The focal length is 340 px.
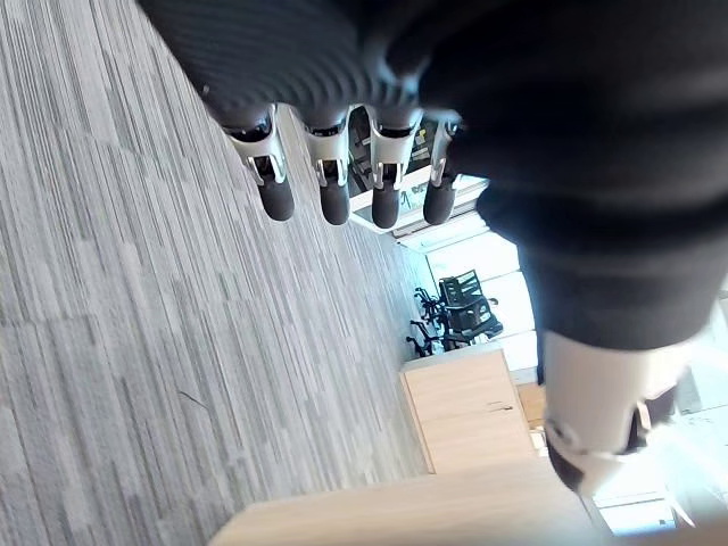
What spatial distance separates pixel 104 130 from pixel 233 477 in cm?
103.2

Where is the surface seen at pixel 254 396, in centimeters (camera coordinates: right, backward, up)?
(-41.6, -119.4, -39.5)

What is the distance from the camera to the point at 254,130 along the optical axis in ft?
0.397

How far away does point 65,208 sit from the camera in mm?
772

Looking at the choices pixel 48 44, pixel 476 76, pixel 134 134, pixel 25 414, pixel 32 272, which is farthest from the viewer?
pixel 134 134

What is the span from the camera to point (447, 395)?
2.664 metres

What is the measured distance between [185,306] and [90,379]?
34.3 centimetres

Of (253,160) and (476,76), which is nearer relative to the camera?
(476,76)

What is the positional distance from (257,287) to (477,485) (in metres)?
1.080

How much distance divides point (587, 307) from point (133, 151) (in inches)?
50.92

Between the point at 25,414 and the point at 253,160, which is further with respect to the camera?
the point at 25,414

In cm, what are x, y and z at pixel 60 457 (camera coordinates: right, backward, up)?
(-57.2, -62.3, -32.0)

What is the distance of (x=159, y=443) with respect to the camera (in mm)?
813

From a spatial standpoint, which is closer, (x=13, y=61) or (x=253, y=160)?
(x=253, y=160)

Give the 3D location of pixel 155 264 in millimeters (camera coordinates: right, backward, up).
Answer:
(-616, -973, 49)

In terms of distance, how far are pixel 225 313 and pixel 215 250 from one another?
238mm

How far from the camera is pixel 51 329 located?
673 millimetres

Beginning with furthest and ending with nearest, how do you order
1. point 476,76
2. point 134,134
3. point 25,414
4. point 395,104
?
1. point 134,134
2. point 25,414
3. point 395,104
4. point 476,76

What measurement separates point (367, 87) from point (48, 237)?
94.4 cm

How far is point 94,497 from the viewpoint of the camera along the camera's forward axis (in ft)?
2.144

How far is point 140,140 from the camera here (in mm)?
1073

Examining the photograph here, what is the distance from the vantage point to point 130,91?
1095 mm

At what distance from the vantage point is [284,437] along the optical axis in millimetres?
1283
